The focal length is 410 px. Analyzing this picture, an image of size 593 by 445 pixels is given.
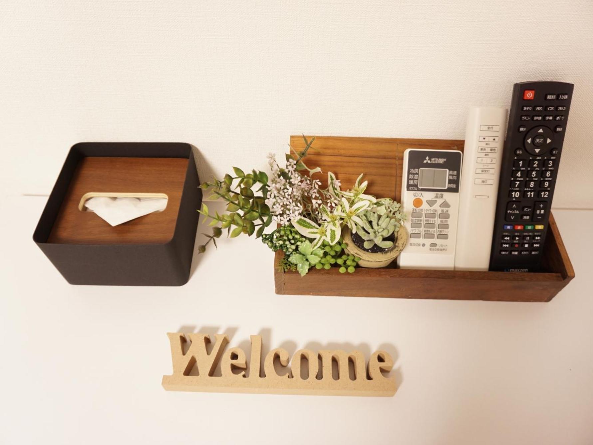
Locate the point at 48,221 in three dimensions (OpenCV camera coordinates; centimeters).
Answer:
(-41, 0, 66)

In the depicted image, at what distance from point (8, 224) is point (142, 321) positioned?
0.39 m

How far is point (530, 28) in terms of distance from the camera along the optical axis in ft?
1.89

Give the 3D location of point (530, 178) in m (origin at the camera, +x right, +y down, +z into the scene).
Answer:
(0.36, -0.07, 0.63)

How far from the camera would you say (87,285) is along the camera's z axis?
0.71 meters

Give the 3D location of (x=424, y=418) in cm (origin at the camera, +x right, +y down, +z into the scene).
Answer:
(18, 28, 58)

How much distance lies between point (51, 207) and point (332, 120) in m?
0.49

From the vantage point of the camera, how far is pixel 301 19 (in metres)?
0.57

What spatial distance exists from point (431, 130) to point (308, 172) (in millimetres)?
218

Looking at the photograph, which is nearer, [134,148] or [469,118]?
[469,118]

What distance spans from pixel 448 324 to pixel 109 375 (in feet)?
1.78

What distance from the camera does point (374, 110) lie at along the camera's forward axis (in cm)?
67

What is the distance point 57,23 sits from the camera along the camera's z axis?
0.58 meters

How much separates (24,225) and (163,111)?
1.31 ft

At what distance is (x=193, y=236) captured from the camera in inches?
30.0

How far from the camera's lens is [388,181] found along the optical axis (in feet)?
2.28

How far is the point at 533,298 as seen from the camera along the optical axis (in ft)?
2.22

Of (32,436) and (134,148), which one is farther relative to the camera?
(134,148)

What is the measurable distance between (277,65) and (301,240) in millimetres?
268

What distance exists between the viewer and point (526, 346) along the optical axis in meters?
0.65
